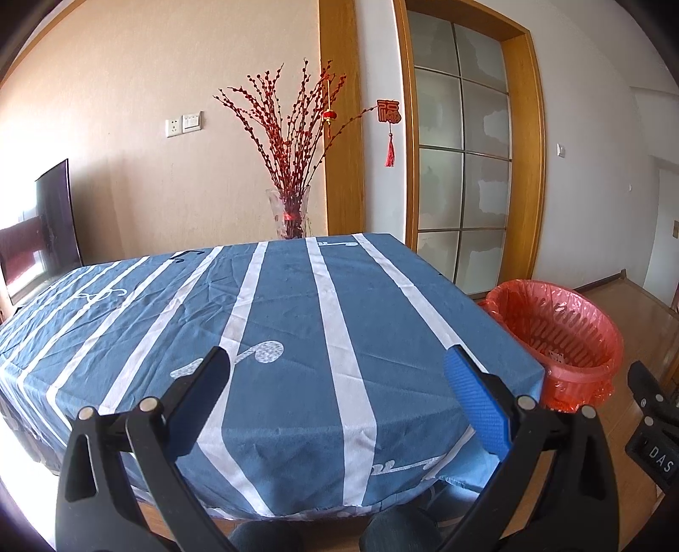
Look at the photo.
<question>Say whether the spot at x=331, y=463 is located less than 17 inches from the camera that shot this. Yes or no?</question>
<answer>Yes.</answer>
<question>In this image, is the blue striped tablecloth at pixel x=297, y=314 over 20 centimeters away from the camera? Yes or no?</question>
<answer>Yes.</answer>
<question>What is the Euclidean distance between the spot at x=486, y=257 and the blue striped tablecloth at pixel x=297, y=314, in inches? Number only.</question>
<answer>68.9</answer>
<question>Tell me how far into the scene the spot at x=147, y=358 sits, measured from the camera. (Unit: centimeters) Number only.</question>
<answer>24.9</answer>
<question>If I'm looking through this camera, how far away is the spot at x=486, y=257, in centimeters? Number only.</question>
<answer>167.3</answer>
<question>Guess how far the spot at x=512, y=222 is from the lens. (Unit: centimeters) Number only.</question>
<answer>150.5</answer>
